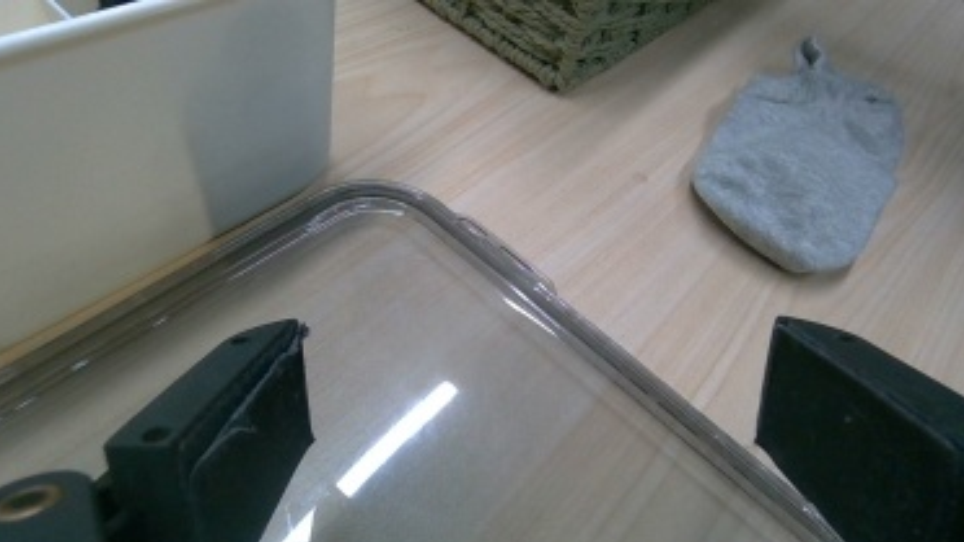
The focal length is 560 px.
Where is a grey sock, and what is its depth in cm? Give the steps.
Pixel: (804, 162)
Opposite edges: (729, 106), (880, 215)
Size in pixels = √((880 − 729)² + (215 − 106)²) = 186 px
True size ≈ 7.8 cm
Distance from the camera = focal length × true size ÷ size in pixels = 560 × 7.8 ÷ 186 = 23.5 cm
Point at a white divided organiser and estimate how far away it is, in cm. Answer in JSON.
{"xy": [97, 167], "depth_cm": 12.1}
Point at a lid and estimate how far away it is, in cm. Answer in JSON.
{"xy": [501, 260], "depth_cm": 18.5}
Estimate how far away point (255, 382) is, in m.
0.079
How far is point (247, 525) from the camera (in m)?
0.076
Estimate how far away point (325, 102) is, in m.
0.167
